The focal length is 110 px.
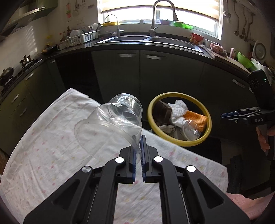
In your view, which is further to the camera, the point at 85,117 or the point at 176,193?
the point at 85,117

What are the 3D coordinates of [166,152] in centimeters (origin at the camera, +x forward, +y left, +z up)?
(19.5, -6.0, -7.7)

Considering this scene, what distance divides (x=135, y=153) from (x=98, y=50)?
2.543 feet

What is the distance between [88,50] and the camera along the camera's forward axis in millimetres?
646

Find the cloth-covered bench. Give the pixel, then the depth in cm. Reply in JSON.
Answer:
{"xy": [51, 141], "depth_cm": 20.2}

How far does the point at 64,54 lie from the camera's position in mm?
715

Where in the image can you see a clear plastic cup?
[109, 120]

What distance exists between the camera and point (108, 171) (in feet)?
0.205

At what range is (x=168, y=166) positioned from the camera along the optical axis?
67 mm

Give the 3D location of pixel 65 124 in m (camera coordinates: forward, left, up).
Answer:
(0.239, 0.195, -0.030)

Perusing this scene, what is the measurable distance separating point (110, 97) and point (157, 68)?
527 mm

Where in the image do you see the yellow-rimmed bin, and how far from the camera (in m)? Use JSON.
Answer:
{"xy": [208, 124], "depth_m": 0.289}

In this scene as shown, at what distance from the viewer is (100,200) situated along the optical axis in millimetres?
39

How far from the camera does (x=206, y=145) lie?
2.703ft

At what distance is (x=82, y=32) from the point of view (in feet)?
2.905

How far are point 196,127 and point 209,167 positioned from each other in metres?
0.139

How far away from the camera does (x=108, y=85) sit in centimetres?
85.9

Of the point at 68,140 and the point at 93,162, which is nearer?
the point at 93,162

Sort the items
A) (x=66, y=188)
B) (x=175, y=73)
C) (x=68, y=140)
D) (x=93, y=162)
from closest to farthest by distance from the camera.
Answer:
(x=66, y=188), (x=93, y=162), (x=68, y=140), (x=175, y=73)

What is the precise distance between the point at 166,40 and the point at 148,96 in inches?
22.14
